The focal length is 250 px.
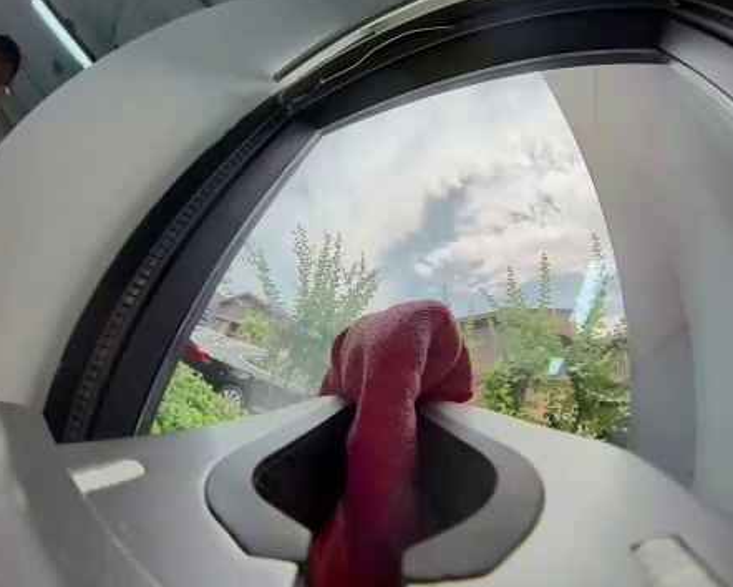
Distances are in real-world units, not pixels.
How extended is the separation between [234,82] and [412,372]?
595mm

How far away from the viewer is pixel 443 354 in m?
0.094

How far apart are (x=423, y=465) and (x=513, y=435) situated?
3.4 centimetres

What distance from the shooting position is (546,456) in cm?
5.0

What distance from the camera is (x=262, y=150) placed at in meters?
0.405

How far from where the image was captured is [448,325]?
9.3 centimetres

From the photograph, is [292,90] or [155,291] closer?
[155,291]

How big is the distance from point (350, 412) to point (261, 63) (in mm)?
667

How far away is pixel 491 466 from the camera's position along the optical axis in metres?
0.052

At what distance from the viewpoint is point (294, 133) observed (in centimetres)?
45.5

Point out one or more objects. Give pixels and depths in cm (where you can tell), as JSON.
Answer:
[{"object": "glass", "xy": [471, 241]}, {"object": "cloth", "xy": [385, 438], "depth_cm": 7.8}]

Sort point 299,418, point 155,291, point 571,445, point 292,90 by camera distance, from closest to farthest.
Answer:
point 571,445 → point 299,418 → point 155,291 → point 292,90

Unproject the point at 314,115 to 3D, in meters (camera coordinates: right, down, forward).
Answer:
(-0.116, -0.372, 0.453)

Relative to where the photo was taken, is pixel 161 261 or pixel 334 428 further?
pixel 161 261

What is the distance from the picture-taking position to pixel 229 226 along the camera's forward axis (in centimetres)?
37.3

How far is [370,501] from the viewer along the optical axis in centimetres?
7.3

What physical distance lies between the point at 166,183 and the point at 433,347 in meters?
0.453

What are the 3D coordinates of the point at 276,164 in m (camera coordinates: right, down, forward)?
(-0.175, -0.241, 0.431)
